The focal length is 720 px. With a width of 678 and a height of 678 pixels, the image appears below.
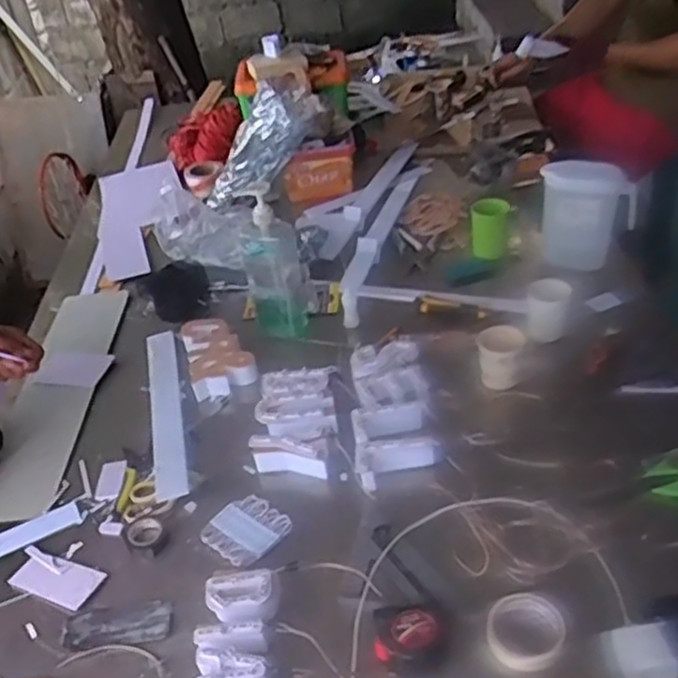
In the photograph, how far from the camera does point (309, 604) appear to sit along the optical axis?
0.878 metres

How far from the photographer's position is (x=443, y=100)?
2140 mm

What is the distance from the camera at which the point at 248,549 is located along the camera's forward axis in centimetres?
95.3

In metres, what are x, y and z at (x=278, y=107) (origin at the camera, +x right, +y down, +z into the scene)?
(-0.127, -0.489, 1.623)

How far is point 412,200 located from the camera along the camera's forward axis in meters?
1.762

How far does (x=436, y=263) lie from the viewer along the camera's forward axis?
60.45 inches

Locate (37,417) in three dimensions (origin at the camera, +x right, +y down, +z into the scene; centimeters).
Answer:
(-52.5, 14.0, 125.5)

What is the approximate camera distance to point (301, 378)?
3.885 feet

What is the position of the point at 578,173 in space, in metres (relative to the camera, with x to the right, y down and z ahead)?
(0.437, -0.298, 1.343)

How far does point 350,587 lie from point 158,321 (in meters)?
0.754

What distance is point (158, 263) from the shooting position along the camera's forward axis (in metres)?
1.636

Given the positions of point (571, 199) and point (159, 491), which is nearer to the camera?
point (159, 491)

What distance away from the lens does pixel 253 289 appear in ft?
4.411

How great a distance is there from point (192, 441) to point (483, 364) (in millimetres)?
489

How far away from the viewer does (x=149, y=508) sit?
1.041 metres

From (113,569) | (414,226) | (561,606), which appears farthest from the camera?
(414,226)

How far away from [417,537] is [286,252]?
1.927ft

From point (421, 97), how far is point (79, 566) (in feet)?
5.680

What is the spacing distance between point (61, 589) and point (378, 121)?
5.947ft

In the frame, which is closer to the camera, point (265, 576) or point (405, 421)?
point (265, 576)

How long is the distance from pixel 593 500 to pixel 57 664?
0.732 metres

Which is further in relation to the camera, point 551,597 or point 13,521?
point 13,521

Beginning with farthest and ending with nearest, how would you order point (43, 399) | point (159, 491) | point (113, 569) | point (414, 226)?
point (414, 226)
point (43, 399)
point (159, 491)
point (113, 569)
